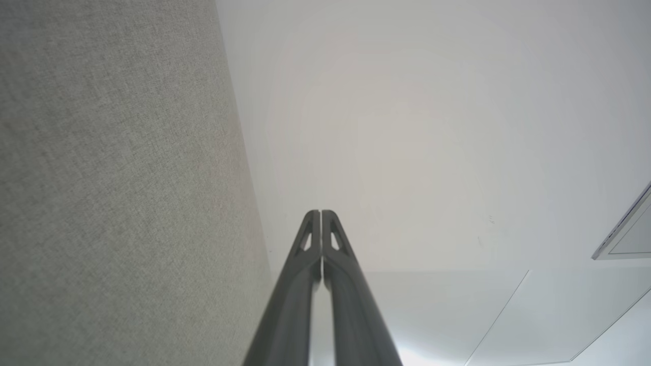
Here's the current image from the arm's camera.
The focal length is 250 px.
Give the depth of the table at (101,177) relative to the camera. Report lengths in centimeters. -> 14.7 centimeters.
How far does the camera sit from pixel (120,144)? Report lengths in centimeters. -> 15.9 centimeters.
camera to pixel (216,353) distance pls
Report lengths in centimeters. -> 28.6 centimeters.
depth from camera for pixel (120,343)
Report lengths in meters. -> 0.159 meters.
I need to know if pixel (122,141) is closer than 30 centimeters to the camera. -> Yep.
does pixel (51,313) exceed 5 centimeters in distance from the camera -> Yep.
